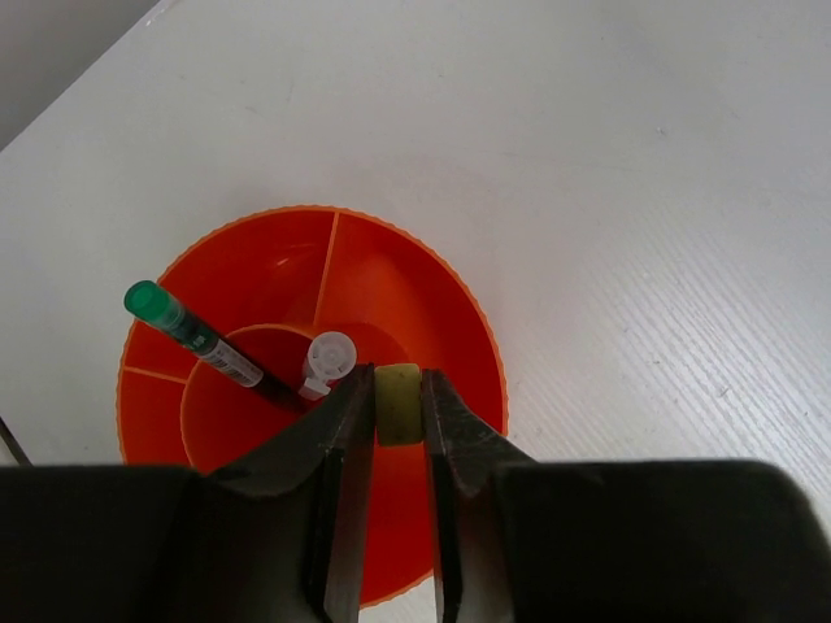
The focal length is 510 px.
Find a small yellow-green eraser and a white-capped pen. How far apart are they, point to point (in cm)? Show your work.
Small yellow-green eraser: pixel (397, 410), depth: about 14.1 cm
White-capped pen: pixel (331, 356), depth: about 14.4 cm
Offset across the image: about 2.4 cm
Depth offset = 14.4 - 14.1 = 0.3 cm
Distance = sqrt(offset across the image^2 + depth offset^2) = sqrt(2.4^2 + 0.3^2) = 2.4 cm
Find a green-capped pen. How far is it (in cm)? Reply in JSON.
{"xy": [159, 301], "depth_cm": 11.9}
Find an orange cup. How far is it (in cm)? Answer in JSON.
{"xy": [429, 279], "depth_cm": 18.9}
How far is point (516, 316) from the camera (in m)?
0.262
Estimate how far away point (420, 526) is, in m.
0.191
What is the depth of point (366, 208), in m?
0.274
